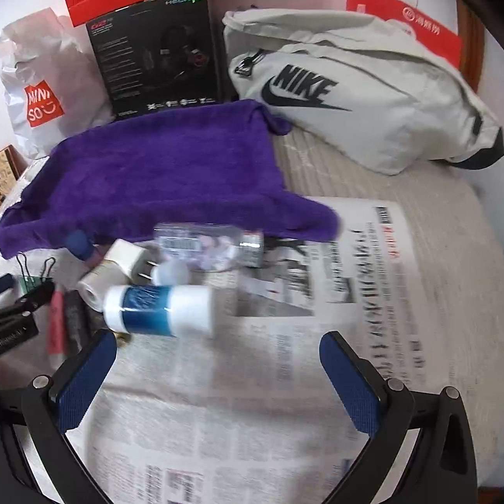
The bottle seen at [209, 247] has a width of 4 cm.
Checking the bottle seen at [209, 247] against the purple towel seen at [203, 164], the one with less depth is the bottle.
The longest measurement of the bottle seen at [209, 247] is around 8 cm.
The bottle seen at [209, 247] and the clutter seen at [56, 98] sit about 38 cm from each other.
